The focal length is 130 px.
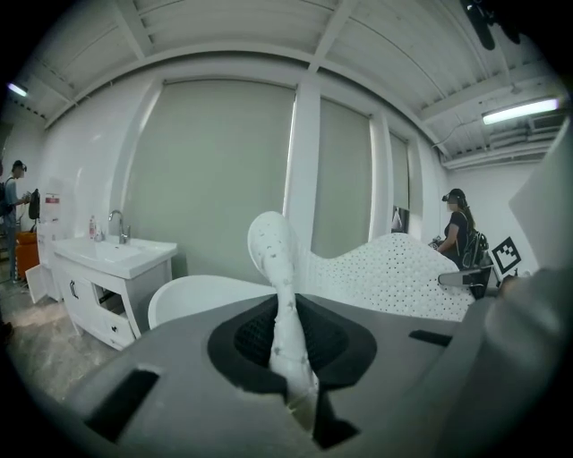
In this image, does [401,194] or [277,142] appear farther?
[401,194]

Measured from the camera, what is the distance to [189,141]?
3.009 feet

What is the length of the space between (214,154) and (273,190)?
1.984ft

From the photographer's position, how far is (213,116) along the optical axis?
0.94 meters

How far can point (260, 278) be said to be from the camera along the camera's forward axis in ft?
3.69

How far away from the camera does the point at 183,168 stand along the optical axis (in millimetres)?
928

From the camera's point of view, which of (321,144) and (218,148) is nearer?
(218,148)

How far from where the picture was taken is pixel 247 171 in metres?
1.06

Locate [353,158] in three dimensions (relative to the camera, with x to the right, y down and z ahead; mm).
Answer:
(726, -764, 1293)

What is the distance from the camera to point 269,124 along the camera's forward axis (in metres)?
1.07

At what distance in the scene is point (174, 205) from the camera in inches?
36.43

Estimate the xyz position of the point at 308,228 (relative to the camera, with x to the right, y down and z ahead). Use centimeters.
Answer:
(17.0, 0.0, 104.3)

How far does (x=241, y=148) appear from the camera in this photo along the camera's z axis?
3.379 ft

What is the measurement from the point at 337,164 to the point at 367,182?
0.44m

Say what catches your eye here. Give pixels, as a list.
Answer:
- mat (394,275)
- person (458,237)

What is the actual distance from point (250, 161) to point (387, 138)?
5.099 ft

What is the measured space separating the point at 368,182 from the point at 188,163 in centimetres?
181.0

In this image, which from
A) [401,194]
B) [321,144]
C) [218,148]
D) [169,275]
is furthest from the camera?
[401,194]
